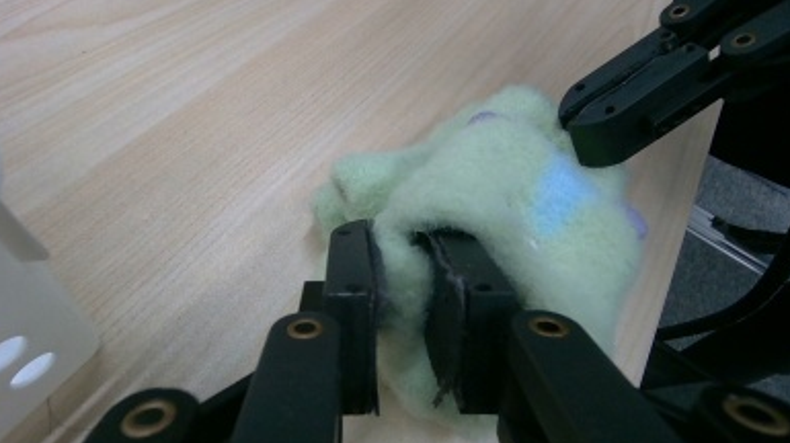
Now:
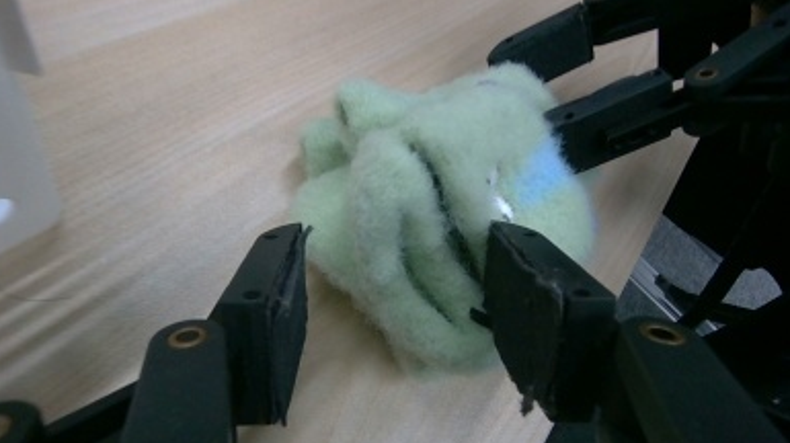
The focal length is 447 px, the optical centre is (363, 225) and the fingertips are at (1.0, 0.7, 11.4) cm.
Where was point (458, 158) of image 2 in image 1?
[464, 207]
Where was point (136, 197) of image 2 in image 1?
[166, 303]
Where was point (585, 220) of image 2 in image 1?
[620, 232]
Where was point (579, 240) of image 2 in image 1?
[617, 258]
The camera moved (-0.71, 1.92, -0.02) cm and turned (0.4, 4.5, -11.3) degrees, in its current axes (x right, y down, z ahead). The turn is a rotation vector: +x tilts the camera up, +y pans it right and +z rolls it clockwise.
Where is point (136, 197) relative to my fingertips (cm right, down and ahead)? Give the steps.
Same point in image 1: (166, 303)
Lens distortion: small
Corrected for the turn = (166, 303) rotated by (-0.4, -4.5, 11.3) degrees = (110, 264)
Disparity in y = 264 - 197 = 67 px
Pixels from centre = 264 - 225 = 39 px
Depth = (focal length * move down - pixels from centre * move ahead) / disparity = (447 * 1.92 - 39 * (-0.02)) / 67 = (858.24 - (-0.78)) / 67 = 859.02 / 67 = 12.8 cm
Right of the camera = (x - centre x) * depth / focal length = (136 - 363) * 12.8 / 447 = -6.5 cm
Down from the camera = (y - centre y) * depth / focal length = (197 - 225) * 12.8 / 447 = -0.8 cm
Offset = (right, down, depth) - fingertips = (-6.5, -0.8, 12.8) - (1.0, 0.7, 11.4) = (-7.5, -1.5, 1.4) cm
If I closed now, would that point be between the fingertips? no
